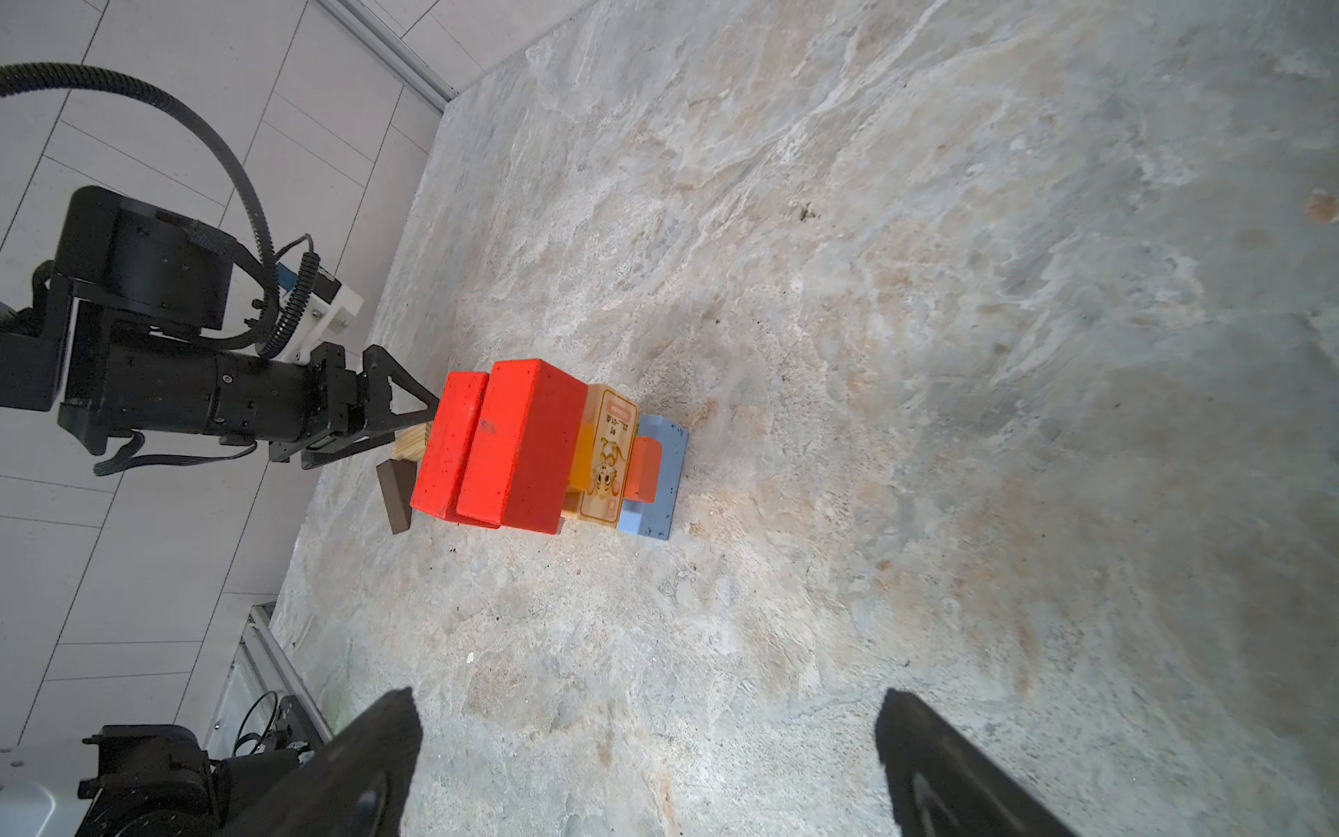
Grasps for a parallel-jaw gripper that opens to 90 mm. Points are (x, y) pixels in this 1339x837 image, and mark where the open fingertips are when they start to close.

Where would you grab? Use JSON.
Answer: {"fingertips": [[474, 541], [570, 364]]}

